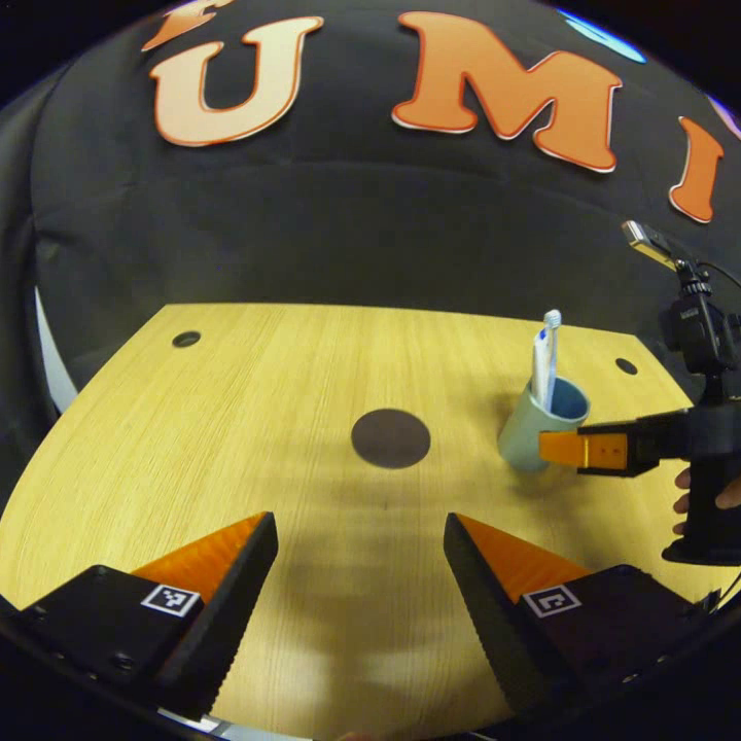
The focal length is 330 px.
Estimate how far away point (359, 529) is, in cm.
24.5
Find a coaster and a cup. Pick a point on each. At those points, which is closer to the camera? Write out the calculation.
Coaster: pixel (390, 437), depth ≈ 33.1 cm
Cup: pixel (542, 422), depth ≈ 26.0 cm
Comparison: 26.0 < 33.1
Answer: cup
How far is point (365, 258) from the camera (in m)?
0.515
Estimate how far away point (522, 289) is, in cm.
52.9
